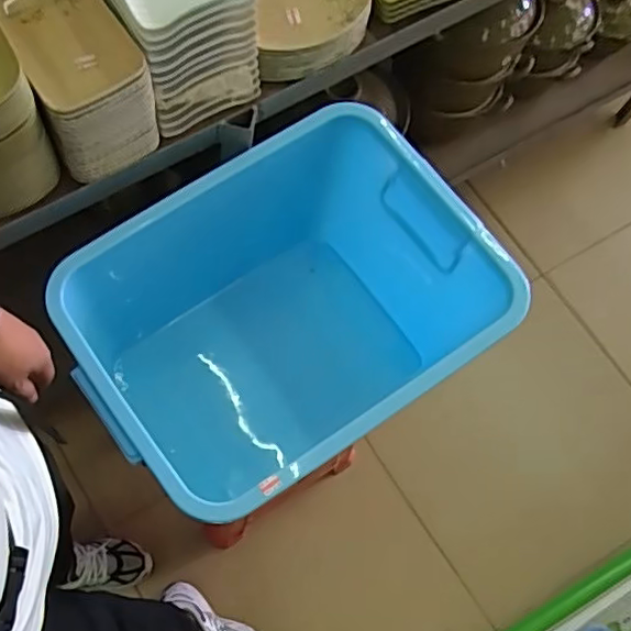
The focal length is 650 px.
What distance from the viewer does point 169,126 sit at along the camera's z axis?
0.812 metres

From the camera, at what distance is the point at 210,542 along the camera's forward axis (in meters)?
1.307

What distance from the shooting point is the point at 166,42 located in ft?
2.400

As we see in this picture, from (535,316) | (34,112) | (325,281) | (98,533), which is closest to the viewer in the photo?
(34,112)

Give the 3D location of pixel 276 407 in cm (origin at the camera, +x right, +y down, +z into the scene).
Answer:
(-6.9, 15.5, 105.5)

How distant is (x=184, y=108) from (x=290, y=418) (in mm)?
494

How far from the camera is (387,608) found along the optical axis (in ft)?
4.285

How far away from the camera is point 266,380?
106.3 centimetres

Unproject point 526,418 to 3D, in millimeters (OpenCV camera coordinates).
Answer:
(466, 247, 1558)

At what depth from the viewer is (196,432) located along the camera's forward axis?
104.8 centimetres

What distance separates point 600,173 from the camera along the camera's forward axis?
1.739 meters

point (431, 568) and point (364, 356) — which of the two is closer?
point (364, 356)

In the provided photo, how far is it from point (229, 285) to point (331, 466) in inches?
20.82

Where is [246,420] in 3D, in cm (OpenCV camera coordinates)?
(-11.8, 17.7, 105.7)

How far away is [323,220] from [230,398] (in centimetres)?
31.6

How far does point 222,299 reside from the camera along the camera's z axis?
105.9cm

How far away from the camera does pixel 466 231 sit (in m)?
0.873

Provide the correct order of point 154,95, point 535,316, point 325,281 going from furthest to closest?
point 535,316 → point 325,281 → point 154,95

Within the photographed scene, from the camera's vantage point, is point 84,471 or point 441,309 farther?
point 84,471

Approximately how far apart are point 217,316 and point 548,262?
3.003 feet

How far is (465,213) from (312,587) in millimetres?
847

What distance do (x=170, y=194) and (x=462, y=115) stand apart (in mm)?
890

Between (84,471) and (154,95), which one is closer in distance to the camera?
(154,95)
